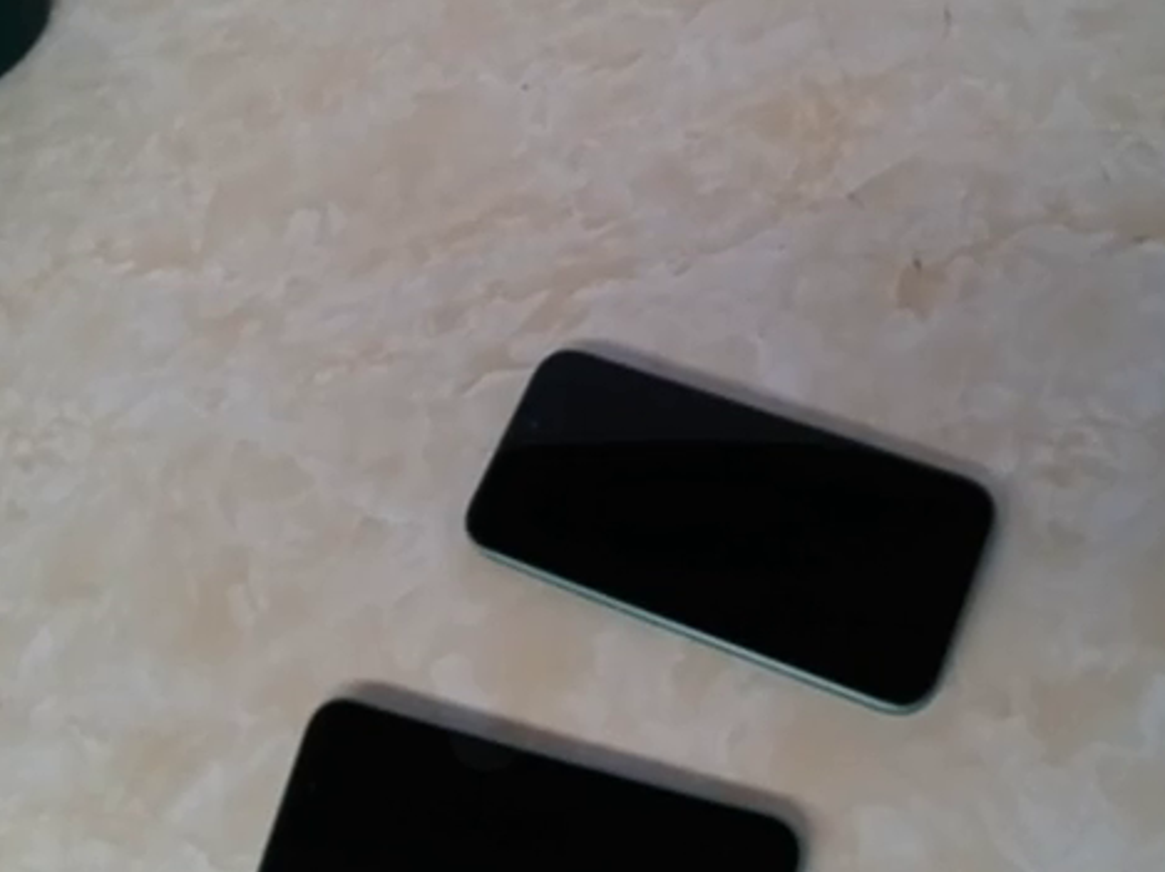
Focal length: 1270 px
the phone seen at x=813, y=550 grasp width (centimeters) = 6.9
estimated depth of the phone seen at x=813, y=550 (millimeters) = 354
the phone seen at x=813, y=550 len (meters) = 0.144
